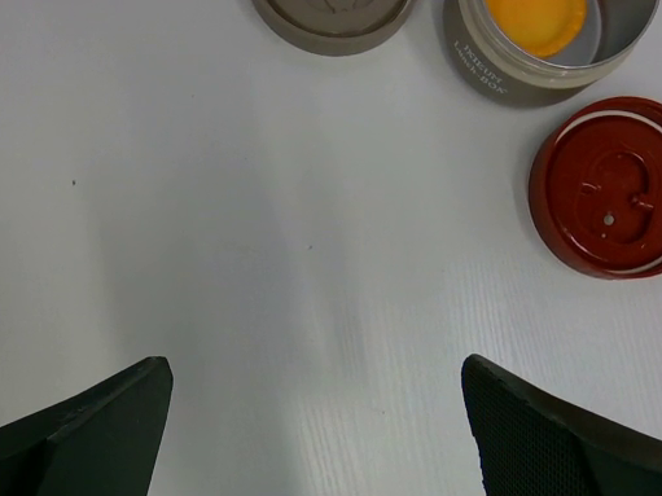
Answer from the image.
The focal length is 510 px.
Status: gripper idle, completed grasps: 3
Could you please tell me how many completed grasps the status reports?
3 completed grasps
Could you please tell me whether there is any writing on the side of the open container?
Yes, there is pale lettering on its side.
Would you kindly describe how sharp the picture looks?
The picture is slightly soft and grainy, but the objects are still easy to make out.
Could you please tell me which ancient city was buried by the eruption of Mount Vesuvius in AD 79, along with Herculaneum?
The city of Pompeii was buried by that eruption.
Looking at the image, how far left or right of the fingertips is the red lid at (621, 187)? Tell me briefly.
Roughly 20.3 centimeters right for the red lid at (621, 187).
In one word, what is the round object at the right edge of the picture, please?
Lid
